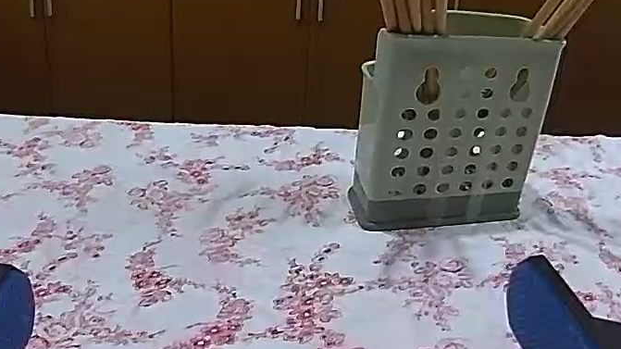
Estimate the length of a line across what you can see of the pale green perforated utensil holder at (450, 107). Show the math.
Real size ≈ 15.6 cm
Edge pixels: (445, 224), (467, 12)
Size in pixels = sqrt((467 - 445)^2 + (224 - 12)^2) = 213 px
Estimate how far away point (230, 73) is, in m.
1.615
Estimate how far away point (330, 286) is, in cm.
33.3
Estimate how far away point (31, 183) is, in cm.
42.4
